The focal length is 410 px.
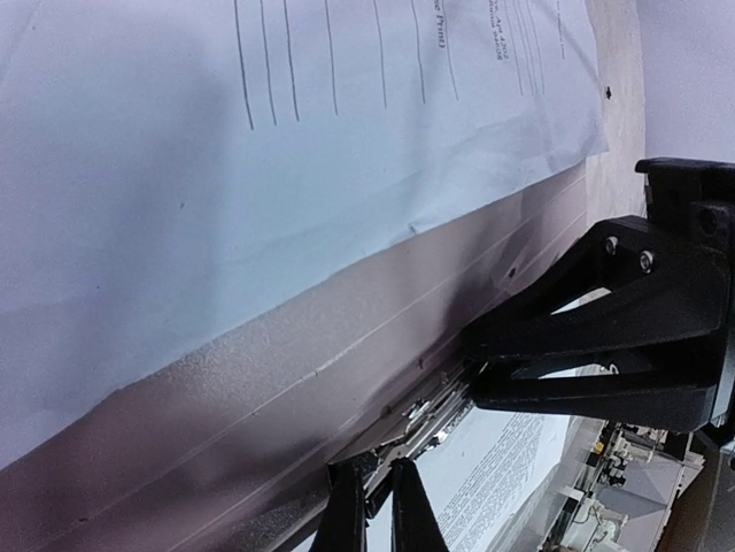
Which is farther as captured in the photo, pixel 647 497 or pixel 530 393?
pixel 647 497

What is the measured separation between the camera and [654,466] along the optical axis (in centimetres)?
192.5

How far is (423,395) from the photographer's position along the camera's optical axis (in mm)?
126

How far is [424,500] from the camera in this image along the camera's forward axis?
0.241 ft

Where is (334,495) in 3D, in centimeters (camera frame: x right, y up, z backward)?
(-0.7, -4.6, -7.7)

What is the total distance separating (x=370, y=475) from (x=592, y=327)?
0.239ft

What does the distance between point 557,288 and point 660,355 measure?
1.77 inches

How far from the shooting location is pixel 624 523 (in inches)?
63.00

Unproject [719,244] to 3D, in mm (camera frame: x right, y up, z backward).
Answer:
(105, 10, -90)

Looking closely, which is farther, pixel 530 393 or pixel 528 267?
pixel 528 267

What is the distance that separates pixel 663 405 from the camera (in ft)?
0.32

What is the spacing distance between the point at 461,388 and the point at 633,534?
2.47 m

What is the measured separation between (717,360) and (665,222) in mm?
57

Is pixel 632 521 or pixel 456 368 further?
pixel 632 521

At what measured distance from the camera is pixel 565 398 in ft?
0.37

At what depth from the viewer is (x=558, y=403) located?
113mm

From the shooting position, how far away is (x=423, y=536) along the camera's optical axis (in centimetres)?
6.2

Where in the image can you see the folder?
[346, 381]
